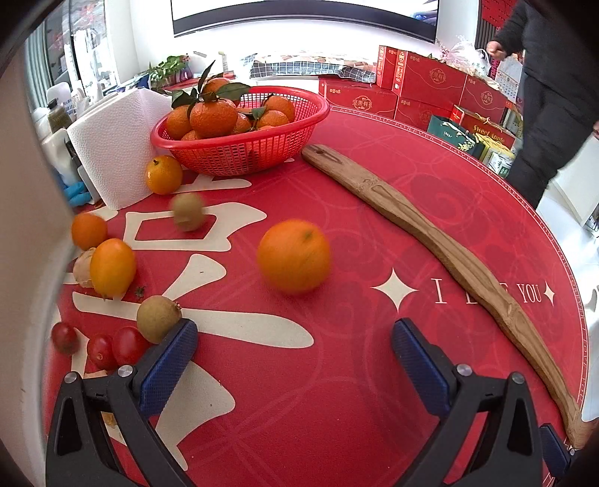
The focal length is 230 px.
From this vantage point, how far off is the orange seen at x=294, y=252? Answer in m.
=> About 0.103 m.
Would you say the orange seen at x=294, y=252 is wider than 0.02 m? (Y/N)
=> Y
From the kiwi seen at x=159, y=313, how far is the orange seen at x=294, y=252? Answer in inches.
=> Roughly 2.8 in.
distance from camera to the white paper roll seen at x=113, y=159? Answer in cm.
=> Roughly 13.7 cm from the viewpoint.
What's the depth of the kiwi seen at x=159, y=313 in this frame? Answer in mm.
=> 96 mm.
